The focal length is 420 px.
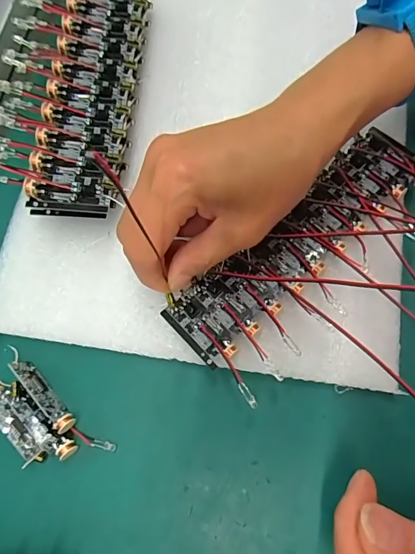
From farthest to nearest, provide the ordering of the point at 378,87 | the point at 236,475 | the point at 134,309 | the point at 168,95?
the point at 168,95, the point at 134,309, the point at 236,475, the point at 378,87

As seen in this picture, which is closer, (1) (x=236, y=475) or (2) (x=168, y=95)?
(1) (x=236, y=475)

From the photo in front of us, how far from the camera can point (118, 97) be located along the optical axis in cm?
24.3

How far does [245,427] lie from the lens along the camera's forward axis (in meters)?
0.205

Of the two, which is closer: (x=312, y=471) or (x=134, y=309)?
(x=312, y=471)

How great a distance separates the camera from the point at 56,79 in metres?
0.244

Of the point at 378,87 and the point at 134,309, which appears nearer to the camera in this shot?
the point at 378,87

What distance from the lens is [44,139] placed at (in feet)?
0.762

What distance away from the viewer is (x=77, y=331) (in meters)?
0.222

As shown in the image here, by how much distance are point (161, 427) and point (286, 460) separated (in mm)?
64

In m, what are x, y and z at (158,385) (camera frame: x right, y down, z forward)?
(-0.025, 0.056, 0.216)

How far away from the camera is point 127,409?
0.214 meters

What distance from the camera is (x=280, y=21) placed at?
28.6 centimetres

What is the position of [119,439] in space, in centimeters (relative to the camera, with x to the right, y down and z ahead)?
(-4.4, 8.1, 20.9)

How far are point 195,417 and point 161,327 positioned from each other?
0.049m

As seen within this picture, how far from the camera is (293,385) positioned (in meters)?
0.208

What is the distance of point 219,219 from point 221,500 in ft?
0.431

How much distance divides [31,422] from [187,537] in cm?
9.4

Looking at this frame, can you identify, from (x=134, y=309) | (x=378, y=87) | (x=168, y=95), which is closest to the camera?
(x=378, y=87)

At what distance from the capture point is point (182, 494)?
198 mm

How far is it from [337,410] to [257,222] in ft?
0.331

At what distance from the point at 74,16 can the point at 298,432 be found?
26.9 cm

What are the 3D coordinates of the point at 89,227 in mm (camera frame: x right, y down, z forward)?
(-66, -27, 240)
